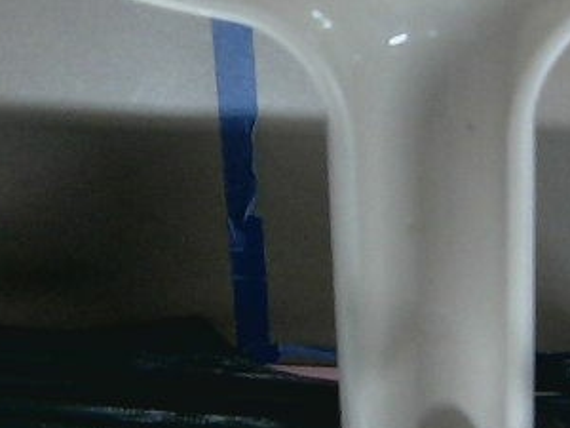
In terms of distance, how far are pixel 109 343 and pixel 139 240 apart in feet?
0.116

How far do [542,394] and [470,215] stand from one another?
12.5 cm

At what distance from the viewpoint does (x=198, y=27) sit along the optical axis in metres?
0.214

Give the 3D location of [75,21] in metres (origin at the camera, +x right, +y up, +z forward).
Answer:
(-0.051, 0.047, 0.217)

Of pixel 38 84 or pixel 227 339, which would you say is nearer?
pixel 38 84

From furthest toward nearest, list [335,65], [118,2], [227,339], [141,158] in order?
1. [227,339]
2. [141,158]
3. [118,2]
4. [335,65]

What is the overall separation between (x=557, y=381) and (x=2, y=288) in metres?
0.162

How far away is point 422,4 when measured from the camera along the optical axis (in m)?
0.146

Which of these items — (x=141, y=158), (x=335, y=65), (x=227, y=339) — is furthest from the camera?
(x=227, y=339)

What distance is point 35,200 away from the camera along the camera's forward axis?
0.811 feet

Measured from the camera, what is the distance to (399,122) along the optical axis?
0.143 meters

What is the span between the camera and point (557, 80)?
0.688ft

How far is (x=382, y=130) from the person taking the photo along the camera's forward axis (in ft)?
0.466

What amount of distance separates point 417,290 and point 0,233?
150 mm

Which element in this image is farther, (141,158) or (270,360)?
(270,360)

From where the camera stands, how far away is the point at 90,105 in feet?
0.751

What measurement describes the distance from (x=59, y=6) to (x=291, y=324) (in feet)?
0.358

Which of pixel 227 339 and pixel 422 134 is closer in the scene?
pixel 422 134

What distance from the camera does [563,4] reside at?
0.153 m

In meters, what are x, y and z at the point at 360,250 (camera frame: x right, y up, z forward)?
(0.012, -0.006, 0.141)

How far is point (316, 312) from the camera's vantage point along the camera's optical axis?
0.845ft

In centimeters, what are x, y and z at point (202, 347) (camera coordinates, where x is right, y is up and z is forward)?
(-2.4, -3.8, 26.2)

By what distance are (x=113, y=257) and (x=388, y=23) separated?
0.136 m
